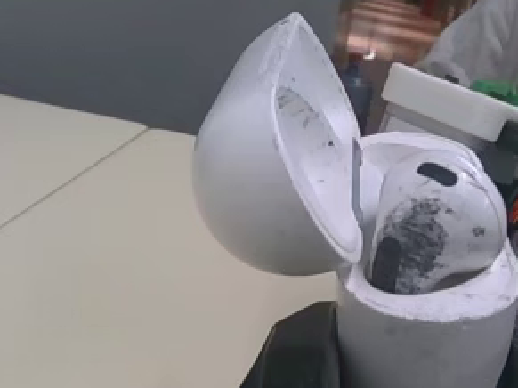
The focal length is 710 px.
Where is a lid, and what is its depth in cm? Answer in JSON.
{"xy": [278, 139], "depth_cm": 6.6}
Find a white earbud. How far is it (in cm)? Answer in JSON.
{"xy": [440, 219], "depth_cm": 7.2}
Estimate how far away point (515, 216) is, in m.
0.269
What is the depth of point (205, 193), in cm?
7.2
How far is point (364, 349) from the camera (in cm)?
7.5
